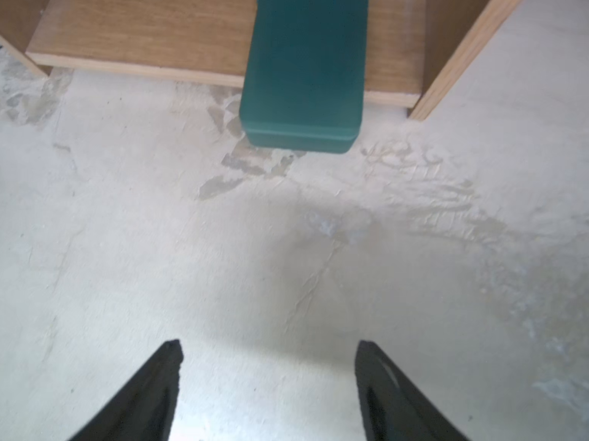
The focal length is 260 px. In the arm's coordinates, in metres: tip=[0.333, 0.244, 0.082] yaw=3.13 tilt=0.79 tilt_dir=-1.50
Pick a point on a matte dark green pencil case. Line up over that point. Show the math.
Matte dark green pencil case: at (301, 64)
Spot straight below the gripper: (278, 339)
Gap right in the image ≈ 0.017 m
Gap up in the image ≈ 0.147 m
Image right, in the arm's axes = (cos(yaw), sin(yaw)) = (cos(3.13), sin(3.13)) = (-1.000, 0.012)
Image up, in the arm's axes = (-sin(yaw), cos(yaw)) = (-0.012, -1.000)
Move = gap right × image right + gap up × image up = 0.017 × (-1.000, 0.012) + 0.147 × (-0.012, -1.000) = (-0.019, -0.147) m
Goal = tip + move = (0.333, 0.244) + (-0.019, -0.147) = (0.314, 0.097) m
Length of the move = √((-0.019)² + (-0.147)²) = 0.148 m
Already lined up (within 0.02 m)? 0.148 ≥ 0.02, so no
